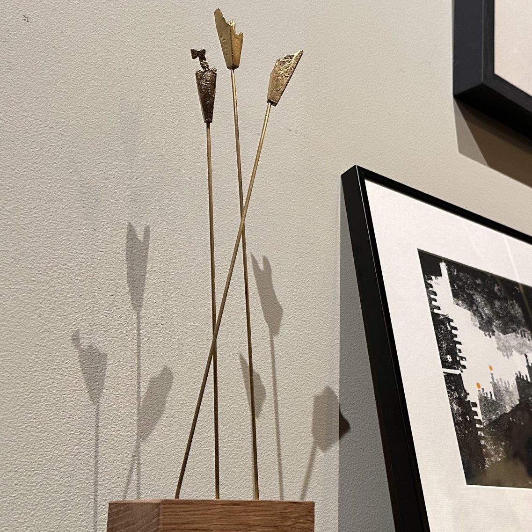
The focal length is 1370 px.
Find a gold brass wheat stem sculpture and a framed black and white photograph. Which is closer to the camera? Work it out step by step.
Gold brass wheat stem sculpture: pixel (232, 65), depth ≈ 70.3 cm
Framed black and white photograph: pixel (488, 393), depth ≈ 84.1 cm
Compare the depths: 70.3 < 84.1
Answer: gold brass wheat stem sculpture
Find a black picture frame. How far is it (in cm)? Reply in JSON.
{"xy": [397, 403], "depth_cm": 76.7}
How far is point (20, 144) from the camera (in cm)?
69.4
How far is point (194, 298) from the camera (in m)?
0.75
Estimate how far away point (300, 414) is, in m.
0.79
